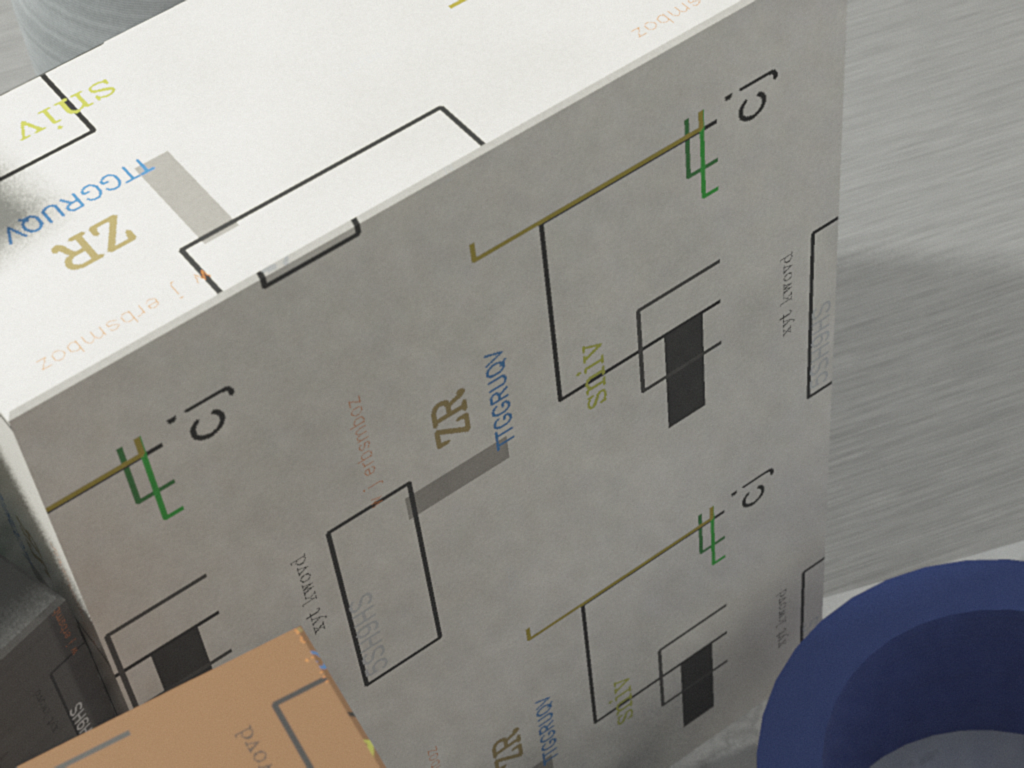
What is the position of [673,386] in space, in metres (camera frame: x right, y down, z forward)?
(0.029, 0.000, 0.385)

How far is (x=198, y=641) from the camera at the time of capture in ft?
1.129

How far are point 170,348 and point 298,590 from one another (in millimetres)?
68

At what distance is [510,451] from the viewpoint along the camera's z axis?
0.366m

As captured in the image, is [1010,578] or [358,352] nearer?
[358,352]

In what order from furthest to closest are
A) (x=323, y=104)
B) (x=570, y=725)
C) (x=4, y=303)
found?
(x=570, y=725) → (x=323, y=104) → (x=4, y=303)

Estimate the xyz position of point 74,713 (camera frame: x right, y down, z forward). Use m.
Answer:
(-0.070, 0.052, 0.337)

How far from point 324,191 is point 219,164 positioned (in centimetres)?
1.8

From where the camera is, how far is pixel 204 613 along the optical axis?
34.1cm

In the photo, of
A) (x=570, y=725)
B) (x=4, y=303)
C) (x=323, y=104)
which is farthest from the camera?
(x=570, y=725)

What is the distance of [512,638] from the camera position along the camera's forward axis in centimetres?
40.4

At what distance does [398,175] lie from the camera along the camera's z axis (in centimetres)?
31.2

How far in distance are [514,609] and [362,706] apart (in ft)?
0.113

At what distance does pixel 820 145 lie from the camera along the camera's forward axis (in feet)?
1.205

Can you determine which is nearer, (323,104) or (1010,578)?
(323,104)

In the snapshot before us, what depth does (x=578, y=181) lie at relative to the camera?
0.333m

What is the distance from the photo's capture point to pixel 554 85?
1.057ft

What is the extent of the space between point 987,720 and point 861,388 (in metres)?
0.106

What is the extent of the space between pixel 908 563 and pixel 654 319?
17.0 centimetres

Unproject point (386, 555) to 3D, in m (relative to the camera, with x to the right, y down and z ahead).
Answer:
(-0.021, 0.029, 0.362)

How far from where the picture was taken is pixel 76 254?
0.307 metres

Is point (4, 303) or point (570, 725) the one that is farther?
point (570, 725)

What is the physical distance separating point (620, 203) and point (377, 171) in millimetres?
48
